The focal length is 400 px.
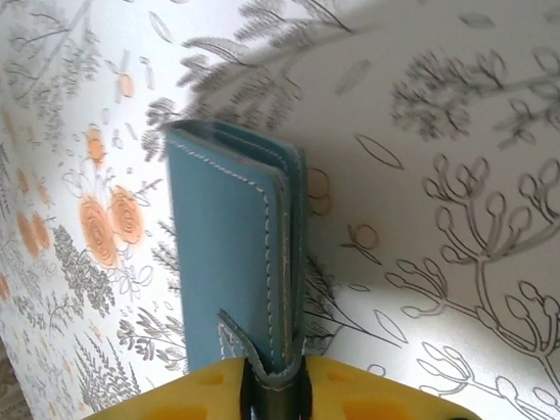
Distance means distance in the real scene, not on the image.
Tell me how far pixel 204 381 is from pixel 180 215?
0.065m

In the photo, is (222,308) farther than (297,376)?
Yes

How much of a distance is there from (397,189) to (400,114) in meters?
0.017

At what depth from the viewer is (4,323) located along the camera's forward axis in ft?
1.718

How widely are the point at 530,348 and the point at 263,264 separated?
6.1 cm

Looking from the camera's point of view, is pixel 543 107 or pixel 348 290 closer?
pixel 543 107

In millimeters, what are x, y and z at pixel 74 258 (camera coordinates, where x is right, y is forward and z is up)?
(-139, 263, -32)

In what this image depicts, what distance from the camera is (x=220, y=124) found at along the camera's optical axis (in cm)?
12.7

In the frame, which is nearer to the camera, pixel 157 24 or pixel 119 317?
pixel 157 24

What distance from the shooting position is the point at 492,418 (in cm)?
9.6

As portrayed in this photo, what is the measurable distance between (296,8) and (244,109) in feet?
0.107

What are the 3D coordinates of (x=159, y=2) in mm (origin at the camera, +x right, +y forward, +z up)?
(-41, 135, 70)

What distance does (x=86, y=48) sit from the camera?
177mm

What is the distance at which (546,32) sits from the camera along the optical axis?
70mm

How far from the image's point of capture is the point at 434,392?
10.4 centimetres

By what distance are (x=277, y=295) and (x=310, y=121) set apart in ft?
0.156

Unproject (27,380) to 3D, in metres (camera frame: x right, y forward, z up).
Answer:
(-0.353, 0.535, -0.238)

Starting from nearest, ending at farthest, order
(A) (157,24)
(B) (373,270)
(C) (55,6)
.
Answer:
(B) (373,270) < (A) (157,24) < (C) (55,6)

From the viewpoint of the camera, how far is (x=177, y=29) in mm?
133

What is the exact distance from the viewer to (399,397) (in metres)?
0.069

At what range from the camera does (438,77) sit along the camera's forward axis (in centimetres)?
8.4

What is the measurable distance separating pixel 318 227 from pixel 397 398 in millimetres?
56

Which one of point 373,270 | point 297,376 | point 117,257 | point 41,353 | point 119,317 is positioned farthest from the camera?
point 41,353
